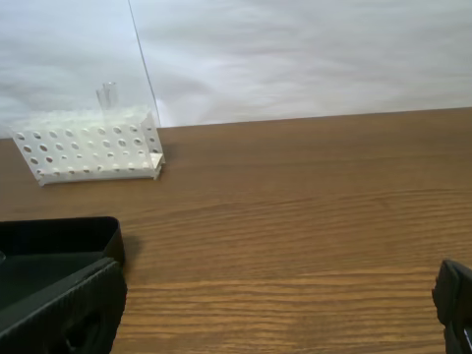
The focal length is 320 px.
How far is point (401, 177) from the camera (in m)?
0.45
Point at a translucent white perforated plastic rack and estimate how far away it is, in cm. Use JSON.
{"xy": [80, 146], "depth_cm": 44.4}
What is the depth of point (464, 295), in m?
0.08
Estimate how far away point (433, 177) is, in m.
0.44
